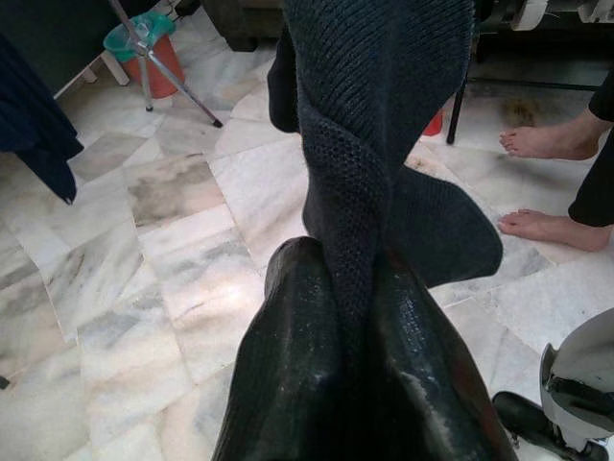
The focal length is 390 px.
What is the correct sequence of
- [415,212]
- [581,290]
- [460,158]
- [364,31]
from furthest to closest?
1. [460,158]
2. [581,290]
3. [415,212]
4. [364,31]

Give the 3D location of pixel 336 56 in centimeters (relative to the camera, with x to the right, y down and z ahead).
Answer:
(0.4, -2.9, 6.7)

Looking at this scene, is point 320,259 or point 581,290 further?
point 581,290

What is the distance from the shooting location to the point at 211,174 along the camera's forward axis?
4.266 ft

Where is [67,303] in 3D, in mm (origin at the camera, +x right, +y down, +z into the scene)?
(-706, 222, 1113)

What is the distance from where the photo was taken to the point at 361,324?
0.210 ft

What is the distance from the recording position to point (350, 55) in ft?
0.22

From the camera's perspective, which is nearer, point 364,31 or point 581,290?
point 364,31

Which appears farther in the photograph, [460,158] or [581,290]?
[460,158]

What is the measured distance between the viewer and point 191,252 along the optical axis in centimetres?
112.7

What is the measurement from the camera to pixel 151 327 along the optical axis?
1.01 metres

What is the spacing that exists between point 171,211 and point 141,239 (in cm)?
12.5

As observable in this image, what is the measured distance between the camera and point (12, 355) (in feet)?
3.46

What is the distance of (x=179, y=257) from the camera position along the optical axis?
1.12 metres

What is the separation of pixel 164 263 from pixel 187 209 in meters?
0.20

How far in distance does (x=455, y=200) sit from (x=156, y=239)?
1.18 meters

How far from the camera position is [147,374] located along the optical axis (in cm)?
94.0

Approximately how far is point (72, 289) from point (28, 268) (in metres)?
0.22

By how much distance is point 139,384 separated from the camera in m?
0.93

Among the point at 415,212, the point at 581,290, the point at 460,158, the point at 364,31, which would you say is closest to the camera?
the point at 364,31

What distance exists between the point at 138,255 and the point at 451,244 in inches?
46.58

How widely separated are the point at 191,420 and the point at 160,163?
34.85 inches

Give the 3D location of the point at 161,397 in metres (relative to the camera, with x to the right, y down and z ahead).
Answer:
(-0.350, 0.398, 0.900)
